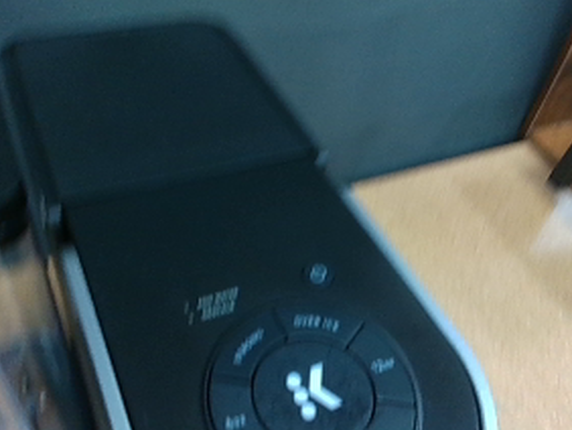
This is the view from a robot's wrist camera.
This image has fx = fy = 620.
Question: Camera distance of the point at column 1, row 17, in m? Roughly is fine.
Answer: It's 0.44 m away.

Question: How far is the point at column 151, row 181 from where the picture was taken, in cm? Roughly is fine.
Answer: I'd estimate 25 cm.

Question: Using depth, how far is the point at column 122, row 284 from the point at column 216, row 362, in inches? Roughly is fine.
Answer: 2 in or so.

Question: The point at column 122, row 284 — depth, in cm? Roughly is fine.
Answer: Approximately 22 cm.

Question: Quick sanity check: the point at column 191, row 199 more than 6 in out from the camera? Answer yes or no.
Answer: Yes

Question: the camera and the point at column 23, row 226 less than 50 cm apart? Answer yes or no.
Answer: Yes

